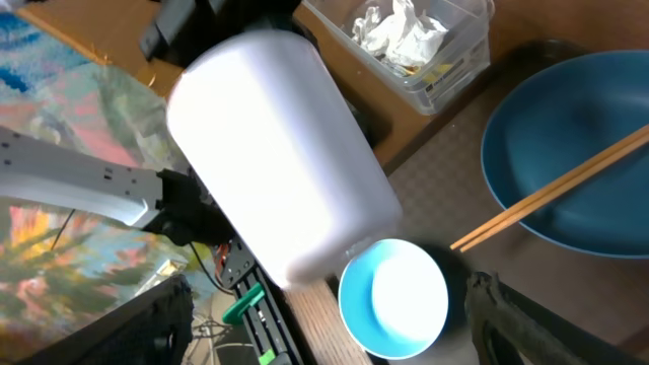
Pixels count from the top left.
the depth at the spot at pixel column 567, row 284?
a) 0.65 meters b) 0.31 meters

b

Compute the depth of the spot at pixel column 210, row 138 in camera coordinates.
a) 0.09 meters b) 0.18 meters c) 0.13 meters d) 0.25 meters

c

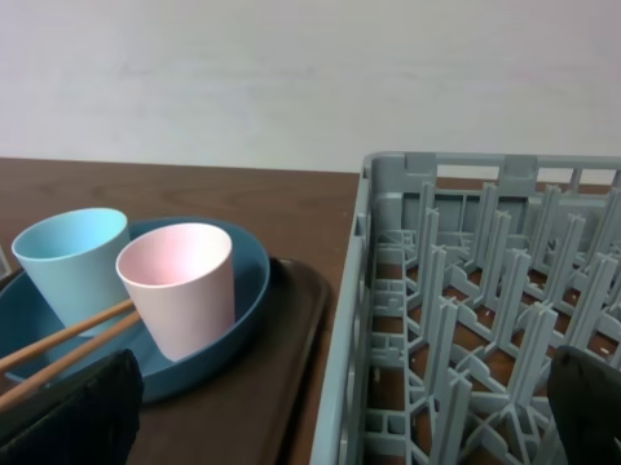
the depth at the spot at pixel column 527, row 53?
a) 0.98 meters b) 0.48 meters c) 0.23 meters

b

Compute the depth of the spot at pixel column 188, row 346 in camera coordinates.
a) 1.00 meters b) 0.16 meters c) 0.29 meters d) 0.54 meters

c

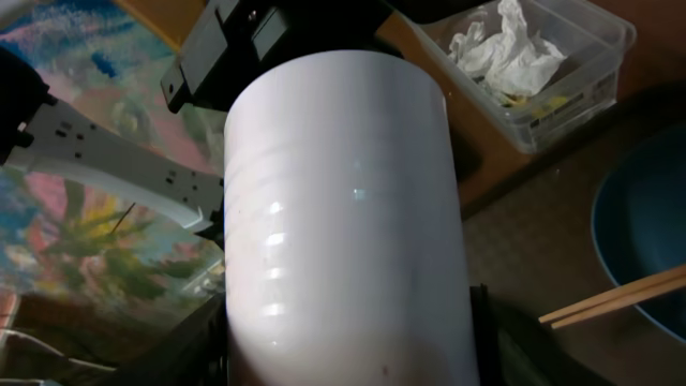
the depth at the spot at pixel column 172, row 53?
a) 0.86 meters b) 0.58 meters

a

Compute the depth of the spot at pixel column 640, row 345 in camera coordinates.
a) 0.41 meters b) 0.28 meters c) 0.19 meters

b

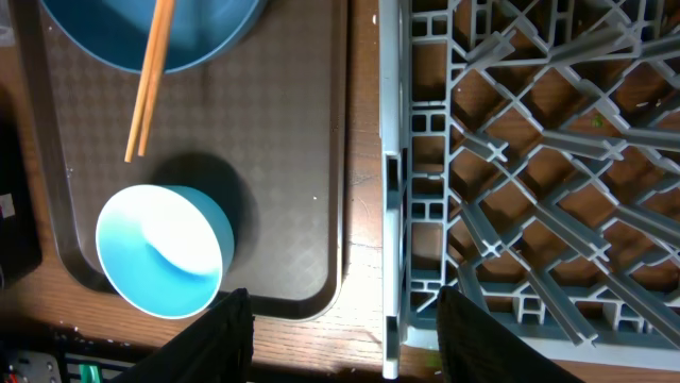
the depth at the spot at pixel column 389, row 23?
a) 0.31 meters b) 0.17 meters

b

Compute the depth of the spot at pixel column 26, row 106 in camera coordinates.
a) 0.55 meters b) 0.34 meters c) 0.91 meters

b

